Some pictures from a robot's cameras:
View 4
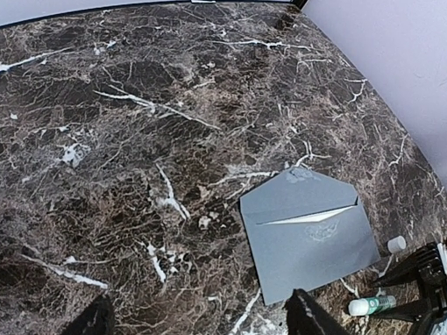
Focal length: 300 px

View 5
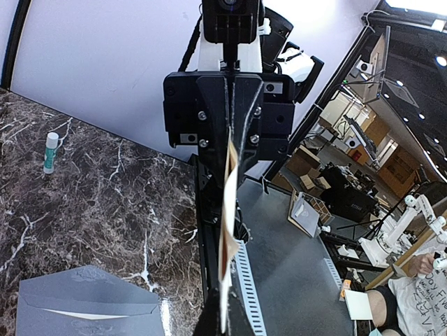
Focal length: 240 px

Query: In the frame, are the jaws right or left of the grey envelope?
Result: right
